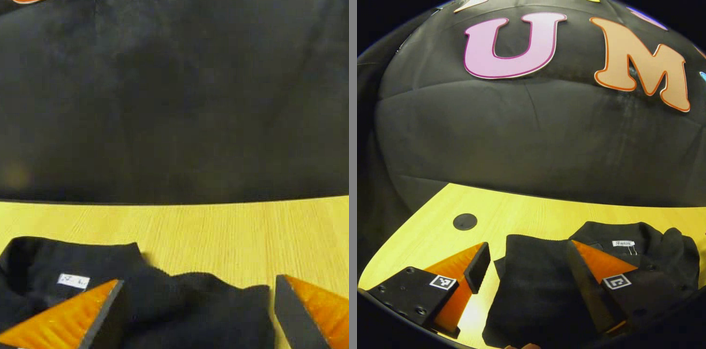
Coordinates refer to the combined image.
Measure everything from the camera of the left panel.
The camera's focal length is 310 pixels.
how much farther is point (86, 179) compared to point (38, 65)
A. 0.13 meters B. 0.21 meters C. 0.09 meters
C. 0.09 meters
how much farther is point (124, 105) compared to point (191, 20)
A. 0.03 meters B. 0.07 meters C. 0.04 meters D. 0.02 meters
B. 0.07 meters
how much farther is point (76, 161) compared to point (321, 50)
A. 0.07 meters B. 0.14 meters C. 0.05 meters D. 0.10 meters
B. 0.14 meters
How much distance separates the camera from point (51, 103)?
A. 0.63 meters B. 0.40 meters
B. 0.40 meters
